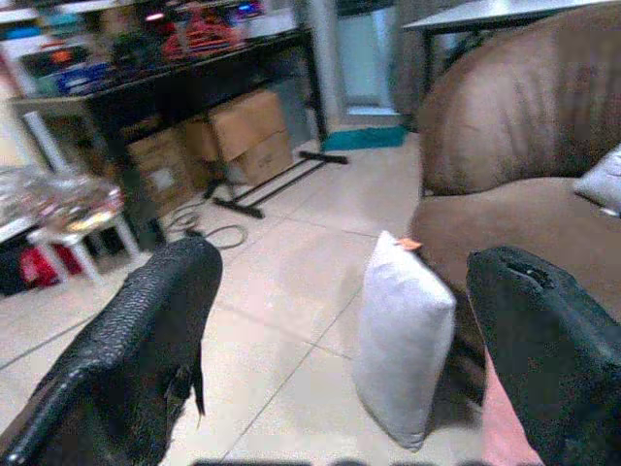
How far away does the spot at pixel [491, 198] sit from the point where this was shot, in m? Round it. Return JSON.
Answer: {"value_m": 0.90}
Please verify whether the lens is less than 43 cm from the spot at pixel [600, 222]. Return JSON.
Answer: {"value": false}
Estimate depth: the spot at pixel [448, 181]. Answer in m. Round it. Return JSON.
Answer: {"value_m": 0.94}
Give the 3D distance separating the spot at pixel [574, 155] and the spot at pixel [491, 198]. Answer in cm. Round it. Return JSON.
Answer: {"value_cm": 23}
